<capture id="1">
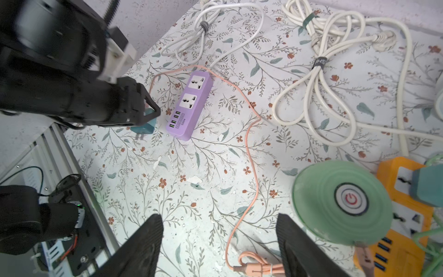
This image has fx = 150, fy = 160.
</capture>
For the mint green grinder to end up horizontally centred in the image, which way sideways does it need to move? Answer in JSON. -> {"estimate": "left"}
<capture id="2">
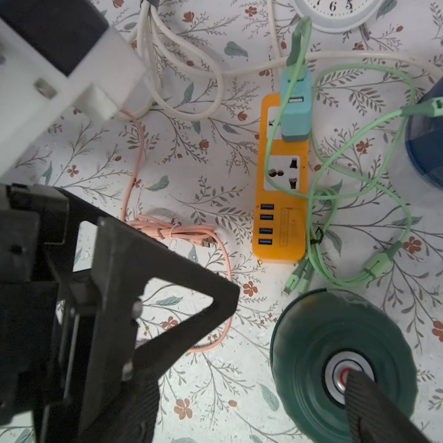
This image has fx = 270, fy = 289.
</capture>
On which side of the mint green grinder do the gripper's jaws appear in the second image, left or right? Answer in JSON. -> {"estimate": "left"}
